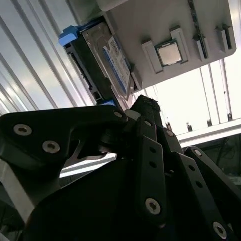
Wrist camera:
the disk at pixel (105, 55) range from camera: 8.5 inches
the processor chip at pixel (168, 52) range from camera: 12.1 inches
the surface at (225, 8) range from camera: 10.8 inches
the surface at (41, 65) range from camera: 14.2 inches
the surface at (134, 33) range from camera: 12.1 inches
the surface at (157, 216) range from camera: 2.5 inches
